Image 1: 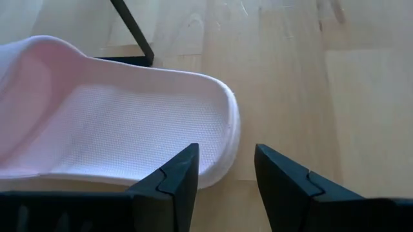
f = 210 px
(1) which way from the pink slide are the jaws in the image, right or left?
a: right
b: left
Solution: a: right
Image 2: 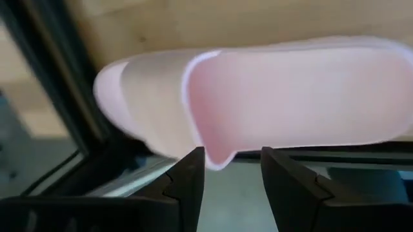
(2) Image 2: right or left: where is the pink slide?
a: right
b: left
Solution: a: right
